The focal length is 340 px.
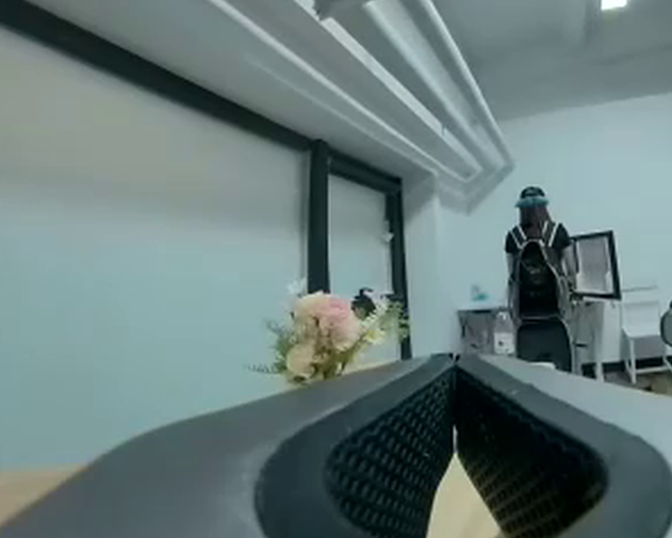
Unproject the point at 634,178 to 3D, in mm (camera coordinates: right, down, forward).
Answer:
(2622, -716, 2216)

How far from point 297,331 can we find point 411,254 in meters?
2.11

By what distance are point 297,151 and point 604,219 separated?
2664 mm

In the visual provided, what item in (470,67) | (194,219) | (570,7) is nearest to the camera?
(194,219)

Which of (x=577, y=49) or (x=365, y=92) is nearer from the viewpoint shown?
(x=365, y=92)

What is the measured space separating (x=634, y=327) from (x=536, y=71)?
2.74 m

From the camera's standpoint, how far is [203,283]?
1.35m

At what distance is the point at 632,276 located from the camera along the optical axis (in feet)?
7.48

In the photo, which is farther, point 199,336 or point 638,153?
point 638,153

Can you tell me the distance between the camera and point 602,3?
56.00 inches

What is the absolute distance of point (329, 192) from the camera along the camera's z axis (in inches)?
75.92

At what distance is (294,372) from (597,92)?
11.928ft

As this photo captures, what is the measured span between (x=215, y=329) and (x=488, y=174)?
110.81 inches

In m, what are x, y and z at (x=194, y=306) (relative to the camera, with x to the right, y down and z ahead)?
(-0.511, 0.143, 1.310)

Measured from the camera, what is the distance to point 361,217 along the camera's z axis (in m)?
2.22

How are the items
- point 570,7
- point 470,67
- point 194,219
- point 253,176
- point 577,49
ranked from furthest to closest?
point 470,67 → point 577,49 → point 570,7 → point 253,176 → point 194,219

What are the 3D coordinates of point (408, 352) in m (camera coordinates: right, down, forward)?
(0.508, 0.621, 2.526)

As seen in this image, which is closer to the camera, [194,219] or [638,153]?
[194,219]

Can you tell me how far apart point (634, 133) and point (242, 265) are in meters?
3.36

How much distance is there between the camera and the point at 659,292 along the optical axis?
213.2 cm

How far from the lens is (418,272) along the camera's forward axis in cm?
245.9

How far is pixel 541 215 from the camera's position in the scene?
5.905 ft

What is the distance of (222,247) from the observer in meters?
1.41
